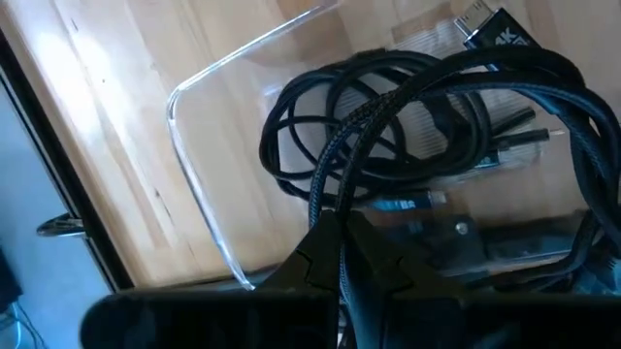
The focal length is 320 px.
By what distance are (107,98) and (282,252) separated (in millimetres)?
258

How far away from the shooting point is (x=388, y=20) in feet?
0.793

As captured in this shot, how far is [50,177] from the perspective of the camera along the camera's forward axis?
0.385 meters

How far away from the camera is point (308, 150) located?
278 mm

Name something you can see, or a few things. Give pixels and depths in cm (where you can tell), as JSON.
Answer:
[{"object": "tray", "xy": [194, 184], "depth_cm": 34.4}, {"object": "black braided USB cable", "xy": [389, 107]}]

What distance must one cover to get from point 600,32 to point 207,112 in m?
0.316

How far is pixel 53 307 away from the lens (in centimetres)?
205.9

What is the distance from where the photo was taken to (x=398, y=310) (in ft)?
0.179

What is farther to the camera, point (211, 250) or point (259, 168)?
point (211, 250)

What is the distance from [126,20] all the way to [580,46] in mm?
387

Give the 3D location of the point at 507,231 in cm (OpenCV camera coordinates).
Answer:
(15.6, 4.3, 24.9)

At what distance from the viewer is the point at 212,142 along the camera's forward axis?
0.322m

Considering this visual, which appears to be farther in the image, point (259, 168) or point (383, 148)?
point (259, 168)

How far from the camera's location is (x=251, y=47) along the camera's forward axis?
28.0 centimetres

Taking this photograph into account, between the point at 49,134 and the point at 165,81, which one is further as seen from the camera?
the point at 49,134

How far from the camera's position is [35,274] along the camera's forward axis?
2.016 m

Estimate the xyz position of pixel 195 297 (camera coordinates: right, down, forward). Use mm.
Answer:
(-13, 13, 35)

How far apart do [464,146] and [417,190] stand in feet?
0.149
